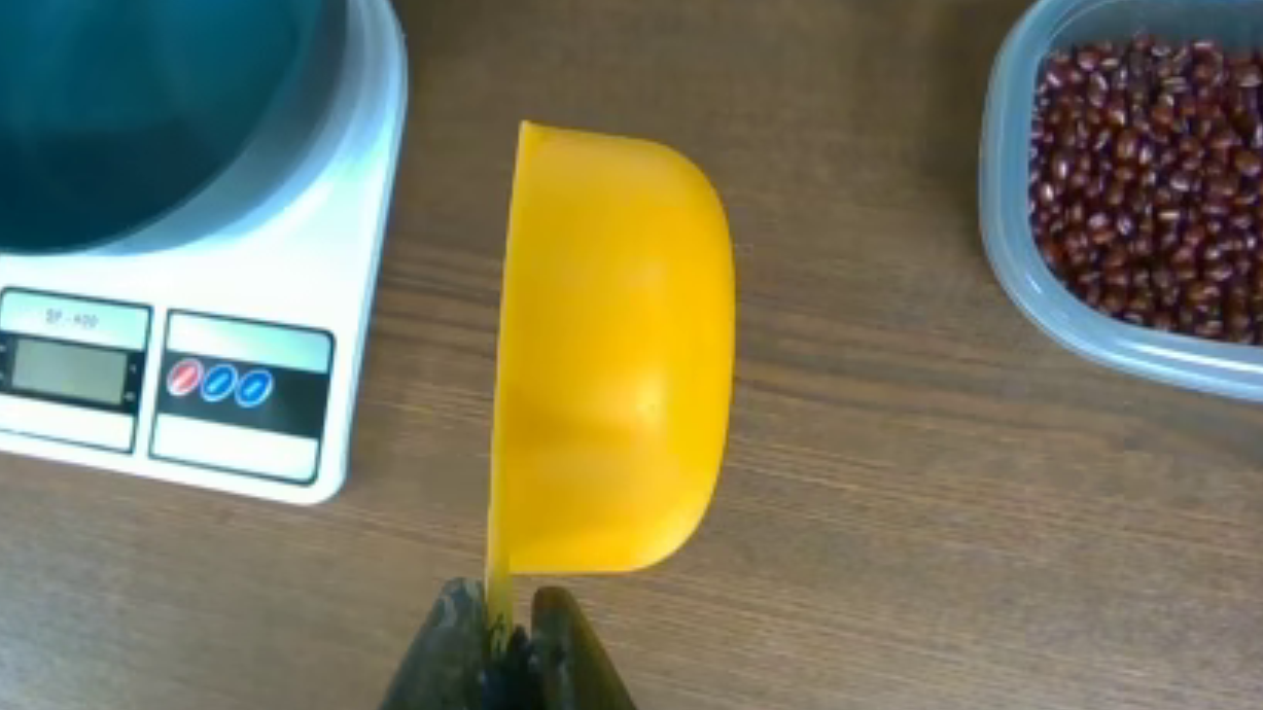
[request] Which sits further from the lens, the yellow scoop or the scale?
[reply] The scale, by depth.
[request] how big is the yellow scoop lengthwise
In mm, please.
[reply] It's about 46 mm long.
